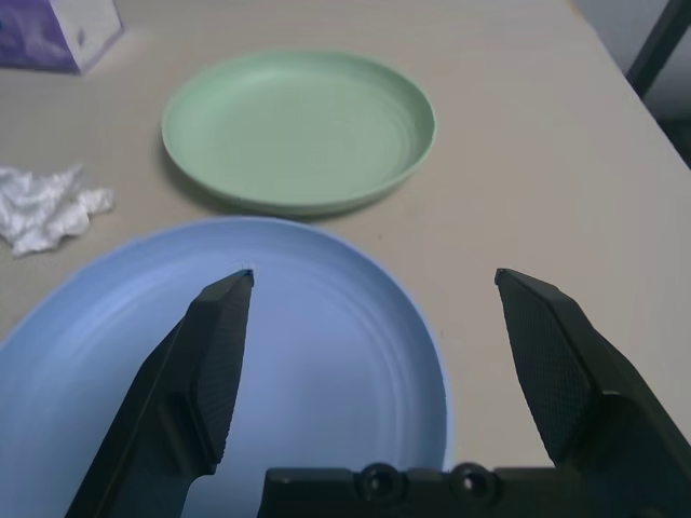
Q: Judge whether point (x=85, y=376) lies more than 30 cm away from the camera. Format: JSON
A: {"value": false}
Q: Judge whether point (x=64, y=264) lies more than 50 cm away from the camera. Format: JSON
A: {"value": false}
Q: Judge whether point (x=422, y=190) lies more than 50 cm away from the camera. Format: JSON
A: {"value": false}
Q: Judge whether point (x=410, y=461) lies more than 9.2 cm away from the camera. Format: JSON
A: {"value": true}
Q: Judge whether point (x=215, y=230) lies more than 50 cm away from the camera. Format: JSON
A: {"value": false}
Q: Judge whether point (x=500, y=404) lies more than 10 cm away from the camera. Format: JSON
A: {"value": true}
Q: Give me the depth of point (x=338, y=41). Answer in cm. Format: JSON
A: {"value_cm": 43.3}
